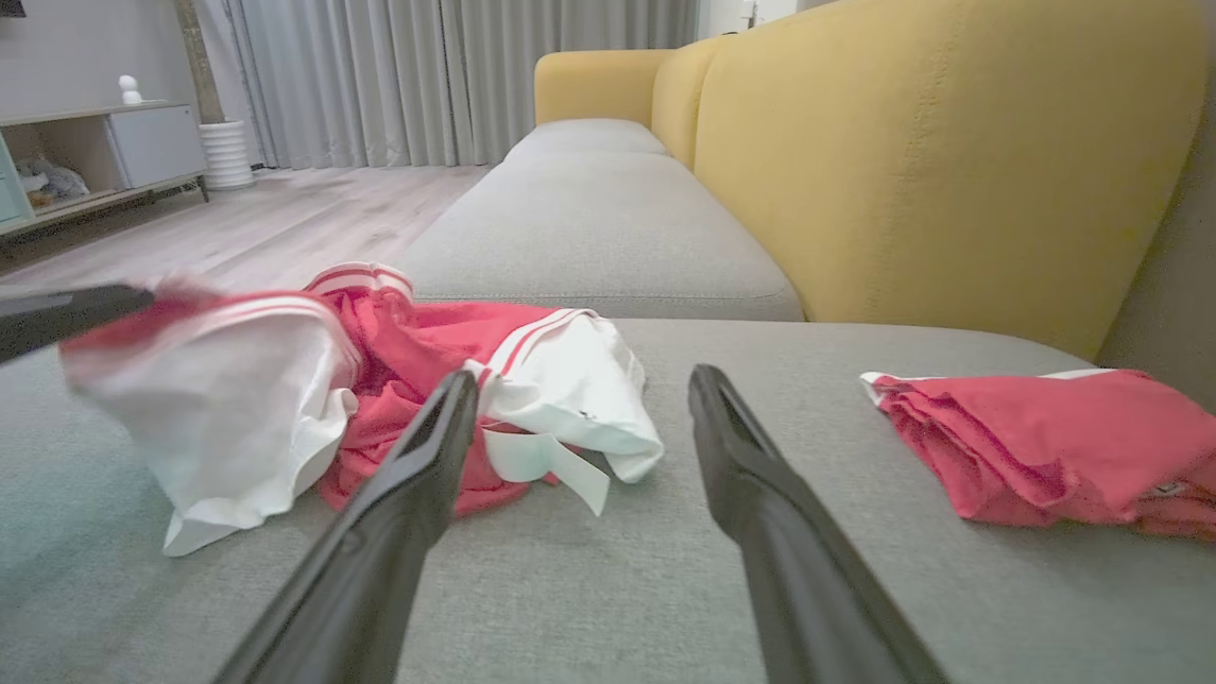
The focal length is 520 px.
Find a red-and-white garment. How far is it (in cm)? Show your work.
Position in the image: (264, 388)
Edges: (121, 422), (641, 369)
Size in pixels = √((641 - 121)² + (422 - 369)²) = 523 px
Actual size ≈ 26.6 cm
Distance from the camera = focal length · actual size / size in pixels = 520 · 26.6 / 523 = 26.4 cm
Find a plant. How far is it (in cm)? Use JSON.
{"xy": [208, 98], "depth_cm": 285.6}
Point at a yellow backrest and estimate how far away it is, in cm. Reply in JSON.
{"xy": [949, 119], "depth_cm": 47.6}
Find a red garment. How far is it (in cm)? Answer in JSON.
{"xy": [1096, 448], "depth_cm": 22.8}
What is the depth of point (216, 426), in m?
0.238
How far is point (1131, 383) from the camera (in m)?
0.272
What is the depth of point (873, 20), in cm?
57.9
